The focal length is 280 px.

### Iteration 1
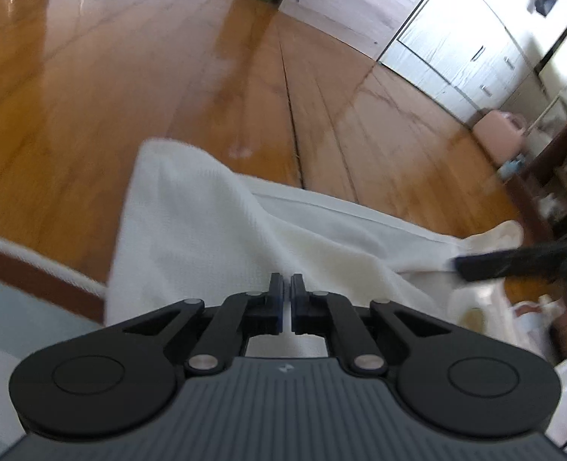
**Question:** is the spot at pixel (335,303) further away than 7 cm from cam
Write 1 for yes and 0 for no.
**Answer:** 1

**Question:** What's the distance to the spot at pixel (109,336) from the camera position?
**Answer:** Roughly 6.6 cm

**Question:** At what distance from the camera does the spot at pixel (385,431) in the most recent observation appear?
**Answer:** Roughly 4.2 cm


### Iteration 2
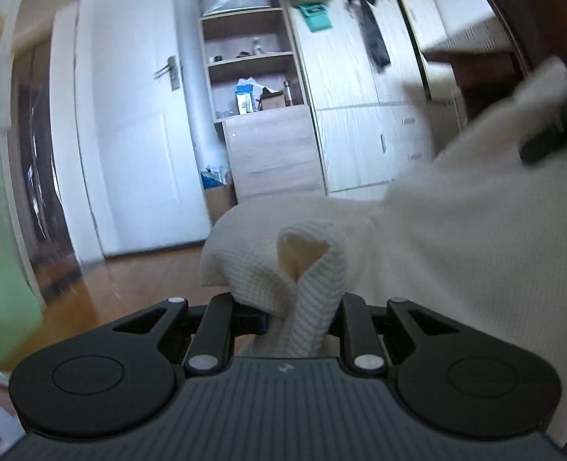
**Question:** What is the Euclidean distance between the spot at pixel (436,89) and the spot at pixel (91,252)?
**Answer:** Roughly 240.1 cm

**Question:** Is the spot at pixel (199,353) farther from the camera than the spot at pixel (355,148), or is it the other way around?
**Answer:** The spot at pixel (355,148)

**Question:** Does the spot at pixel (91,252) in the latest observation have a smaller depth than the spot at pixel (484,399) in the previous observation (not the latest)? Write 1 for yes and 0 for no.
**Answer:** 0

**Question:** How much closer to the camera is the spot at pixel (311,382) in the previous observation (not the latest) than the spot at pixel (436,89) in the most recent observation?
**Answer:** 134.3 cm

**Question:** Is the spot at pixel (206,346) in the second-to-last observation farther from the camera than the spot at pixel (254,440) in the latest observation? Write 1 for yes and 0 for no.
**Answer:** 1

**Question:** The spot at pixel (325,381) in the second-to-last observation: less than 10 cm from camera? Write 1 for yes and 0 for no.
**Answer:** 1

